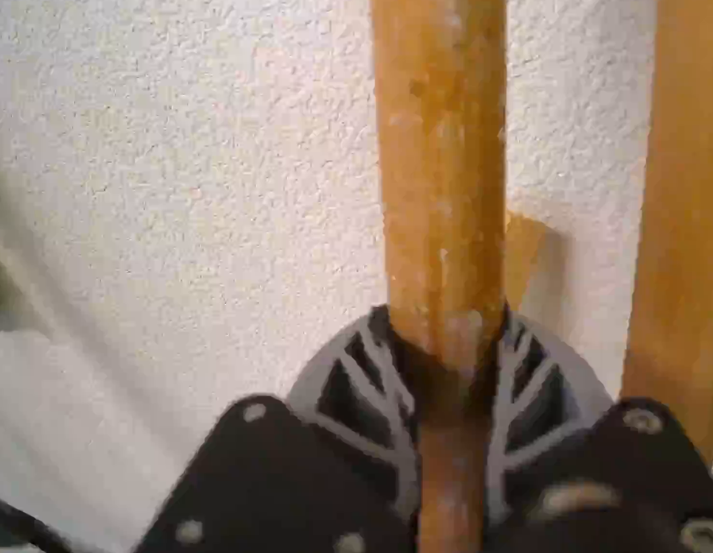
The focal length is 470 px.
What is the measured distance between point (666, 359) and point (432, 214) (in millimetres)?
77

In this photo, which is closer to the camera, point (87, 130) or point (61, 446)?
point (87, 130)

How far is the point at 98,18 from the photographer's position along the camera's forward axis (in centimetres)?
19.3

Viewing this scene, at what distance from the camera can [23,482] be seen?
63.0 cm

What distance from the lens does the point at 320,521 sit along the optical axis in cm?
6.0

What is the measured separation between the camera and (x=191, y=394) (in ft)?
1.136

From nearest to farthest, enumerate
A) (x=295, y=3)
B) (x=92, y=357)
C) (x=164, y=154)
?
1. (x=295, y=3)
2. (x=164, y=154)
3. (x=92, y=357)

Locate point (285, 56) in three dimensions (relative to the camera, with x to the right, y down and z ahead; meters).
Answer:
(-0.031, -0.086, 0.181)

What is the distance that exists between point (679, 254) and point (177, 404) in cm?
34.5

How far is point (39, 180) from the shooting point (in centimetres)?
26.3

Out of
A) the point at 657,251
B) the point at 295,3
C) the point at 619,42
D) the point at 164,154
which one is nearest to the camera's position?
the point at 657,251

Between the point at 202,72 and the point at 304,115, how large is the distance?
0.156 feet

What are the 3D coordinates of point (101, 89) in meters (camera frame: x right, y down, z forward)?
(-0.121, -0.084, 0.215)

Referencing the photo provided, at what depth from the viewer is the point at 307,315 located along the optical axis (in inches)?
10.49

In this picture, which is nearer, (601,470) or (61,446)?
(601,470)

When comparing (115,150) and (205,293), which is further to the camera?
(205,293)

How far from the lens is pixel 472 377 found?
0.330ft

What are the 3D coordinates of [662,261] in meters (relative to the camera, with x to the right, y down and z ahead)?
(0.072, -0.002, 0.101)

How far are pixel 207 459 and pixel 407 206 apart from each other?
0.166ft

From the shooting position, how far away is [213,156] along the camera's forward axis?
0.220 m

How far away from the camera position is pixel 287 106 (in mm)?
194

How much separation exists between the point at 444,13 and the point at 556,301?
7.06 inches

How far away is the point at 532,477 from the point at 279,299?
0.209m
